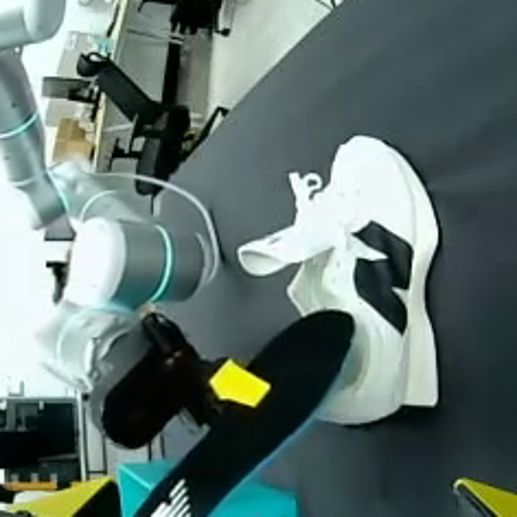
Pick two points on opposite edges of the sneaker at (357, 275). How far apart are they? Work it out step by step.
Actual span ≈ 25.6 cm
Edge pixels: (307, 175), (423, 406)
Apparent span = √((423 − 307)² + (406 − 175)²) = 258 px
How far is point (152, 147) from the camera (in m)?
2.496
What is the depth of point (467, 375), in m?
0.385
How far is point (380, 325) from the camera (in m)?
0.385
